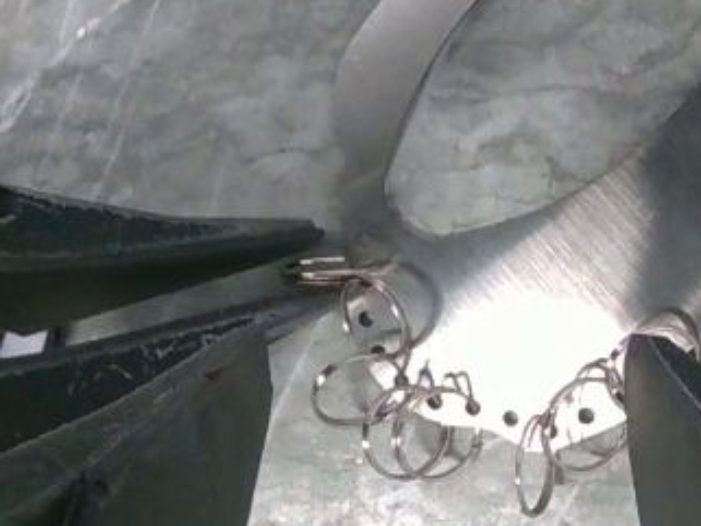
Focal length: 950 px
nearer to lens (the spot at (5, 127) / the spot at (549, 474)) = the spot at (549, 474)
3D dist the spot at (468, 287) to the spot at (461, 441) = 4 centimetres
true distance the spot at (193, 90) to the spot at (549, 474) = 13 centimetres
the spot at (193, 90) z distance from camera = 26 centimetres
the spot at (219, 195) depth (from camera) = 25 centimetres
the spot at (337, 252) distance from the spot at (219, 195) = 4 centimetres
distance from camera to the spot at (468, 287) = 23 centimetres
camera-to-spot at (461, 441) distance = 23 centimetres
